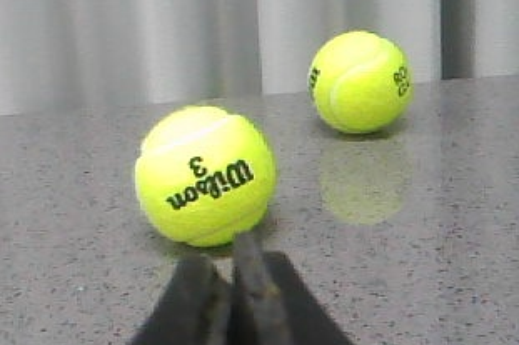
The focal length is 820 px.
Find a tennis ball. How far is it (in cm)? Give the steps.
Position in the image: (206, 162)
Edge pixels: (182, 241), (226, 111)
Size in pixels = √((226 − 182)² + (241 − 111)²) = 137 px
Physical size ≈ 6.5 cm
Depth = focal length × physical size ÷ size in pixels = 820 × 6.5 ÷ 137 = 38.9 cm
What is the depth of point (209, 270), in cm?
11.0
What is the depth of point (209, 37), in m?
0.674
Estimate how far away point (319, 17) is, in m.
0.664
